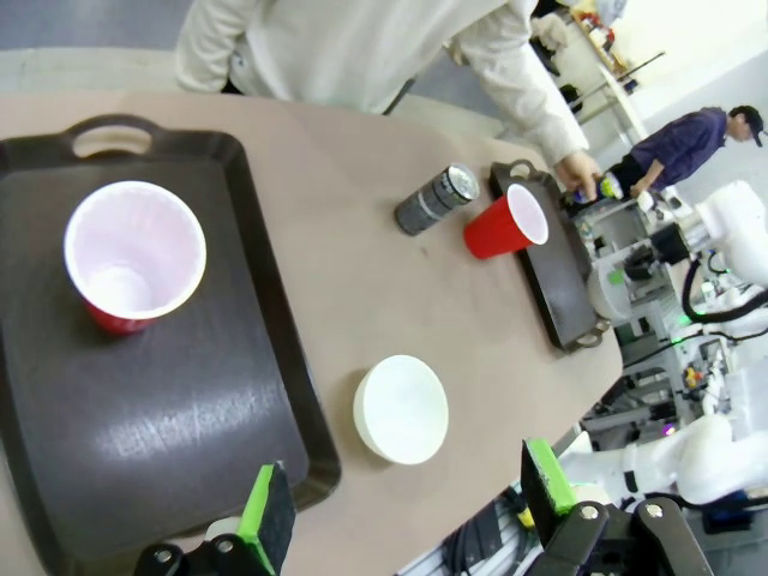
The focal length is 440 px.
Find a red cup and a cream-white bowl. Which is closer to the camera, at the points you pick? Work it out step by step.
Red cup: at (509, 220), depth ≈ 59.3 cm
Cream-white bowl: at (401, 408), depth ≈ 43.5 cm
Compare the depths: 43.5 < 59.3
Closer: cream-white bowl
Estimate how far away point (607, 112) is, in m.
3.307
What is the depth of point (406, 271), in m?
0.570
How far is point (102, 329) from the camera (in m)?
0.313
